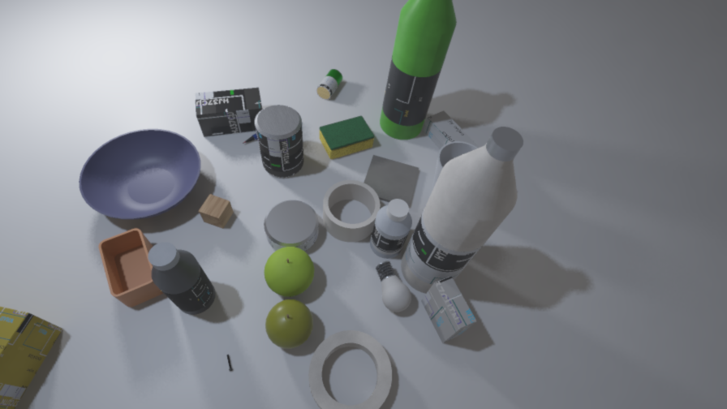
- measured depth of pixel (432, 134): 761 millimeters
- the bottle near (181, 278) camera distance: 460 millimeters
- d(the can near (280, 139), the bowl near (139, 174)): 263 millimeters
- the bowl near (139, 174) depth value: 658 millimeters
- depth of the can near (280, 139): 601 millimeters
- range to pixel (463, 187): 398 millimeters
